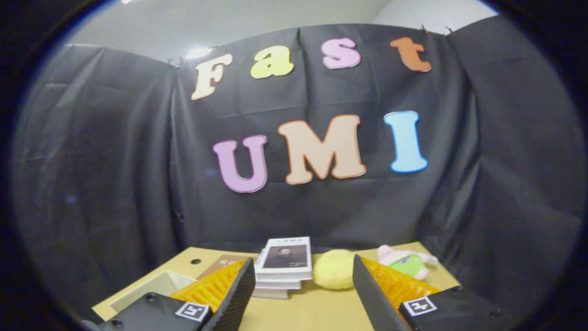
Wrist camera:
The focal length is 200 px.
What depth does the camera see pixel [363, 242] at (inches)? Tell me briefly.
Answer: Pixel [363, 242] sits about 32.3 inches away.
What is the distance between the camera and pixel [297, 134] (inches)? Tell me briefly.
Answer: 36.5 inches.
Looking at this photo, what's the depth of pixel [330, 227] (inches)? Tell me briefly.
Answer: It's roughly 34.9 inches from the lens.
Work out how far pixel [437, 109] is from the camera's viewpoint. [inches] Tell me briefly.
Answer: Roughly 28.7 inches.
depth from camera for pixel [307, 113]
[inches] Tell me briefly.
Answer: Maybe 36.1 inches.
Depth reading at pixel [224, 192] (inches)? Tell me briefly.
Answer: Somewhere near 40.5 inches.
